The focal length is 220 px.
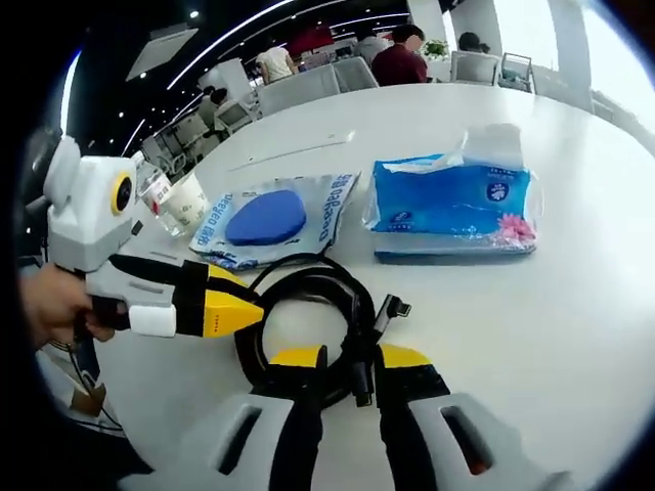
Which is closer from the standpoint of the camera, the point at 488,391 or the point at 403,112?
the point at 488,391

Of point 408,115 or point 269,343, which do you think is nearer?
point 269,343

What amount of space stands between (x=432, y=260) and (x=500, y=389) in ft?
0.372

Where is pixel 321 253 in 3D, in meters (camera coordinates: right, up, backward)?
(-0.020, -0.005, -0.188)

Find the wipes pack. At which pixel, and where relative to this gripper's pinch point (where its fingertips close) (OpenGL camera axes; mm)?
[266,217], offset (-103, 91, -113)

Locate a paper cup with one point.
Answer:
[186,199]

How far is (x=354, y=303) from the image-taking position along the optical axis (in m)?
0.144

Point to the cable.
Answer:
[302,274]

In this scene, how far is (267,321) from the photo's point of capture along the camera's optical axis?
0.539ft

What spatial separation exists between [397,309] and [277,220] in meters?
0.163

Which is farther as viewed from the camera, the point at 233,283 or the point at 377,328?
the point at 233,283

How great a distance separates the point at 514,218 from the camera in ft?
0.456

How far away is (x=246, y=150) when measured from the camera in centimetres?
53.9

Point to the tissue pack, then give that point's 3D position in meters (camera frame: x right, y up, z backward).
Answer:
(450, 205), at (0.084, 0.034, -0.154)

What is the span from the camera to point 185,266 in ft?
0.477

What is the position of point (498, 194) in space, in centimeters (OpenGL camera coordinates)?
(12.6, 4.3, -14.1)

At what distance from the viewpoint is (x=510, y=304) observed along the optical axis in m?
0.120

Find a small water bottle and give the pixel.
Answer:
(156,189)

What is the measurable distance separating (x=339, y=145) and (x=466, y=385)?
14.88 inches

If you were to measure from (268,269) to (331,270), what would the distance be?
0.064 metres

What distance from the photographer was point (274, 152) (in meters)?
0.428

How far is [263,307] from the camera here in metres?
0.168
